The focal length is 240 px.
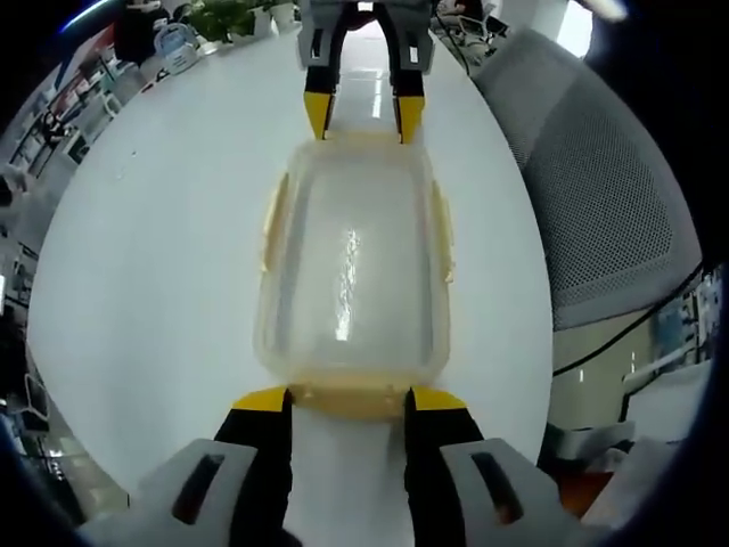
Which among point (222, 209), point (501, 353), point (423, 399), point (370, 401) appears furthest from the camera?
point (222, 209)

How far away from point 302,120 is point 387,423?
1.030 ft

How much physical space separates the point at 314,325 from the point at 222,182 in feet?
0.62

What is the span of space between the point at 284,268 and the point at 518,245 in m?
0.19

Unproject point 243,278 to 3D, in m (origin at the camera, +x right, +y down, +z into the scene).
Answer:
(-0.093, 0.002, 0.176)

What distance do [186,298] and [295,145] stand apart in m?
0.19

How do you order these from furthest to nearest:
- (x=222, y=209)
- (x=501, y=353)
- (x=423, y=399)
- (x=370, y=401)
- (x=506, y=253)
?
(x=222, y=209) → (x=506, y=253) → (x=501, y=353) → (x=370, y=401) → (x=423, y=399)

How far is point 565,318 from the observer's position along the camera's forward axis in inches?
6.24

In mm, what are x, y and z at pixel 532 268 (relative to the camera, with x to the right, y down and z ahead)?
(152, -7, 174)

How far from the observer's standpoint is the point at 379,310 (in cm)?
13.8

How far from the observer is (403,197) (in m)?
0.16

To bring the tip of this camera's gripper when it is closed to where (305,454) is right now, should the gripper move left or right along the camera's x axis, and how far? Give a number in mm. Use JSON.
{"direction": "left", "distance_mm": 36}

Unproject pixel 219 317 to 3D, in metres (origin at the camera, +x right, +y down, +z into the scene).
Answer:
(-0.111, 0.032, 0.167)

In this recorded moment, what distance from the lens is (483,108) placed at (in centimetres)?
25.5

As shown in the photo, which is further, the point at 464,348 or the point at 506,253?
the point at 506,253

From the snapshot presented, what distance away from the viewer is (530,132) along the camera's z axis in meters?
0.23

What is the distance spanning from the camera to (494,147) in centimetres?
22.3

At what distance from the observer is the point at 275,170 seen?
0.21 metres

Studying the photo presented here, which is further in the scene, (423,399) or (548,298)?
(548,298)

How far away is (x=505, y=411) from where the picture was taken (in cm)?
13.8

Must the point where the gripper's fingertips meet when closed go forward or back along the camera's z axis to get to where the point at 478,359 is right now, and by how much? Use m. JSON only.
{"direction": "forward", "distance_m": 0.028}

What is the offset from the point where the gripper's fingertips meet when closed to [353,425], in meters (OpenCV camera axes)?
(-0.002, 0.050, 0.017)

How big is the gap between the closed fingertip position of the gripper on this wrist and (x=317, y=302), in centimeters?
4.5

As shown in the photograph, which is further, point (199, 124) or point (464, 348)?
point (199, 124)

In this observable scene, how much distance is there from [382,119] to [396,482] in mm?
347

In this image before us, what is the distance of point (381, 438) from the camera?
0.14 meters

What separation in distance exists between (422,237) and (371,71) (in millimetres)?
339
